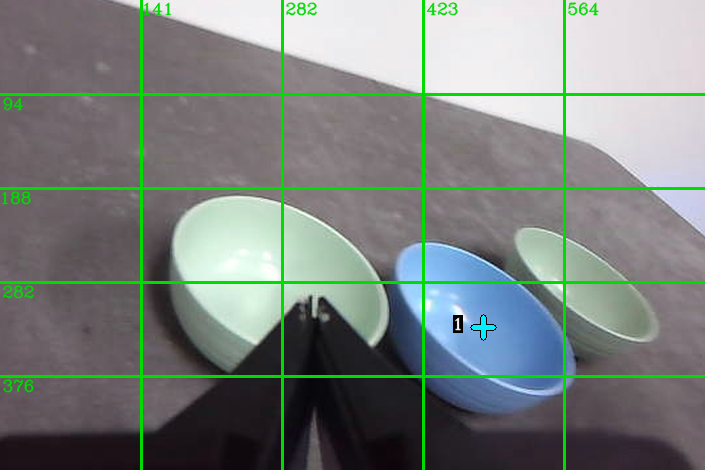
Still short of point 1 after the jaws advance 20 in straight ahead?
No.

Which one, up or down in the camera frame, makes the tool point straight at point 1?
I'd say down.

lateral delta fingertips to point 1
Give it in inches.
Around 5.2 in to the right.

